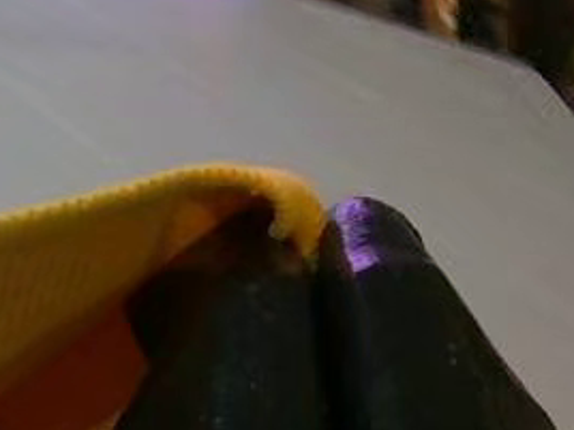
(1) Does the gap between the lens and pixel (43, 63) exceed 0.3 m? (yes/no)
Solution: Yes
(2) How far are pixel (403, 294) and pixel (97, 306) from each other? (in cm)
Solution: 3.0 cm
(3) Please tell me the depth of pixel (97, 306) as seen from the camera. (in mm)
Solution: 82 mm
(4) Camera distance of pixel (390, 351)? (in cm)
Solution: 6.7 cm
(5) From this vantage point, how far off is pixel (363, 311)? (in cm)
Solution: 7.2 cm
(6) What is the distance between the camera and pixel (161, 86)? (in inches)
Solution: 17.1 in
